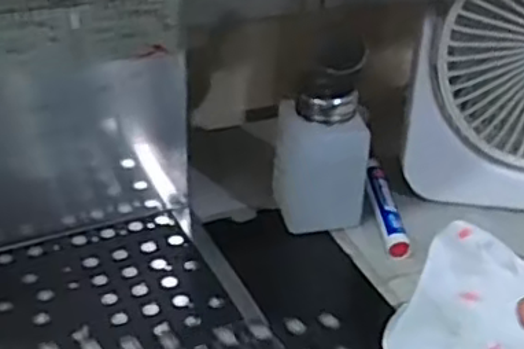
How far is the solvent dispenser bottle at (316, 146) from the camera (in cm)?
51.0
